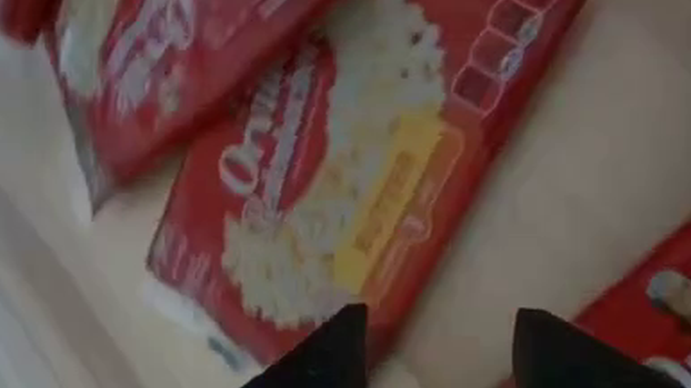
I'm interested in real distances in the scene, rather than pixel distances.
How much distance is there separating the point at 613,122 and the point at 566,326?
82 mm

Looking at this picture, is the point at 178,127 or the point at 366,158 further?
the point at 178,127

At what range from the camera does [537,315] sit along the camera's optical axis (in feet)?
0.312

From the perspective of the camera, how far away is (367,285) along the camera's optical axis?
0.605ft

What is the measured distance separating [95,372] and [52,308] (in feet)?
0.128

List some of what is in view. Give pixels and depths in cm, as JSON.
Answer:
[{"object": "single red bag", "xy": [357, 176], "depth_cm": 18.4}]

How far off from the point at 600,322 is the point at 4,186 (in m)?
0.282

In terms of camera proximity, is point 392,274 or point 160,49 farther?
point 160,49

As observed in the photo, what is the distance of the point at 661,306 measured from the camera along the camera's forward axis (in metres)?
0.138

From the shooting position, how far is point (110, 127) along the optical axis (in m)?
0.232

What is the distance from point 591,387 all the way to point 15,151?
0.969ft

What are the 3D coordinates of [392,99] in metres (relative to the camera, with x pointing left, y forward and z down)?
(-0.015, 0.176, -0.028)

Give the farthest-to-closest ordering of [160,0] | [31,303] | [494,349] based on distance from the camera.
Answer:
[31,303] → [160,0] → [494,349]

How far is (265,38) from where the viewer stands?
0.191 m

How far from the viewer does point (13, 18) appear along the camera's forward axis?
0.251m

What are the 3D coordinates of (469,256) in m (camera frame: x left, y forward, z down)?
(-0.038, 0.174, 0.019)

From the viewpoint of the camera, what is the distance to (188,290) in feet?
0.743

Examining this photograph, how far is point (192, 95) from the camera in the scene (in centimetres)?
20.8
